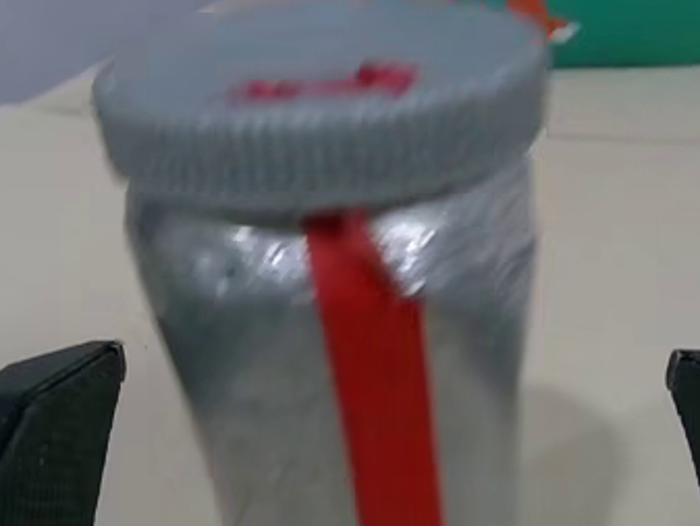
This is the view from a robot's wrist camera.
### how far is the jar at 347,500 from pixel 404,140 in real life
4cm.

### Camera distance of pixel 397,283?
8cm.

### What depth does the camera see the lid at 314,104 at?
8cm.

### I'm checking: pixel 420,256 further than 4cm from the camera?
Yes.

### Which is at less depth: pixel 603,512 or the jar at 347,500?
The jar at 347,500.

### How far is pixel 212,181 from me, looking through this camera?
8cm.

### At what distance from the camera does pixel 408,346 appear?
9cm.

